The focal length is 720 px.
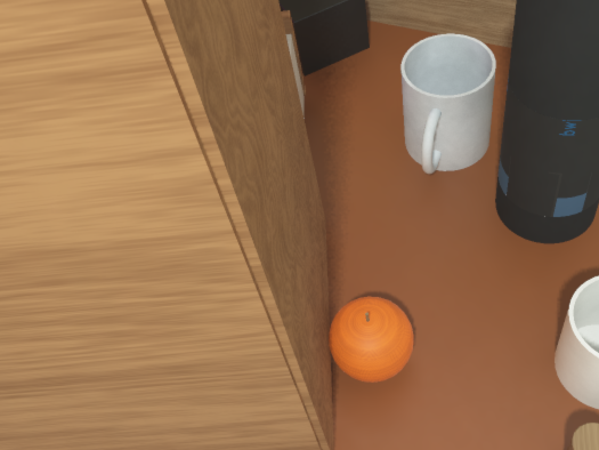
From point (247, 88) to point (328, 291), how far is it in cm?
32.9

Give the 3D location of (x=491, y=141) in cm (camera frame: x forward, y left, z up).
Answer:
(70.0, -18.8, 8.2)

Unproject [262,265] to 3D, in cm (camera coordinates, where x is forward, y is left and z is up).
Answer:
(32.1, 1.6, -1.8)

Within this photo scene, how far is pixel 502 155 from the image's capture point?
0.590m

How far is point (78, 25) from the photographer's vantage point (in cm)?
20.8

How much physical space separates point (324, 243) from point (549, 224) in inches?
7.61

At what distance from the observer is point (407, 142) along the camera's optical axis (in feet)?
2.281

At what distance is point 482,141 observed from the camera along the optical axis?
0.669m

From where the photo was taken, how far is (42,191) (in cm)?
26.9

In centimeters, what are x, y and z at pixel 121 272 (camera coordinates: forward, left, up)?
(31.5, 7.8, -2.1)

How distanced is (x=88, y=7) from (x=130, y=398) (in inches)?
11.08

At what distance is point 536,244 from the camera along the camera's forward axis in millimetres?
624

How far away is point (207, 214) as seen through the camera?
28.1 centimetres

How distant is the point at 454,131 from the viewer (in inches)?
25.28

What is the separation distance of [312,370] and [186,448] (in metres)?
0.113

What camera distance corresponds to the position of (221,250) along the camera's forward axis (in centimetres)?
30.2
